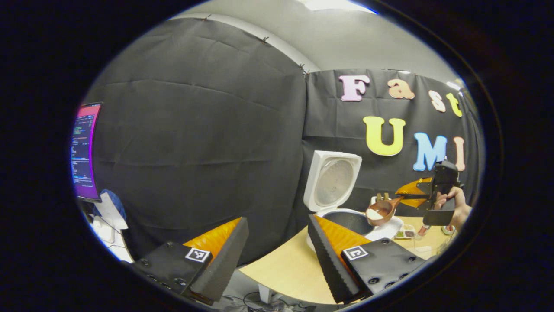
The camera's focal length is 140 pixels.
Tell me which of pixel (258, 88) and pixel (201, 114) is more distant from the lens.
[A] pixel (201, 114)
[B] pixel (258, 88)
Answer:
B
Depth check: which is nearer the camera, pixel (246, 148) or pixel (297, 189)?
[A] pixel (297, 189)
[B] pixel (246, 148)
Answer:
B
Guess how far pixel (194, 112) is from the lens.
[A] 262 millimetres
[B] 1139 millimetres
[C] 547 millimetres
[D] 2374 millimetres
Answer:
C
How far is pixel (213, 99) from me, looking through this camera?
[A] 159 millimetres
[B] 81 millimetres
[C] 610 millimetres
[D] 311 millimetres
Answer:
C
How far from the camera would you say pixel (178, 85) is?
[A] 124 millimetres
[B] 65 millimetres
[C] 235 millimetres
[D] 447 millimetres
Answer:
D
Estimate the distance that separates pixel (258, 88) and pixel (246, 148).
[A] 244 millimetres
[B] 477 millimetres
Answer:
B
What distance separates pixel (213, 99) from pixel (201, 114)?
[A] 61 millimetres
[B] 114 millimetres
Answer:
B
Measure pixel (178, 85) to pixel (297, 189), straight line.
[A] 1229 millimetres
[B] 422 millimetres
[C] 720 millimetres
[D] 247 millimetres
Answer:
A
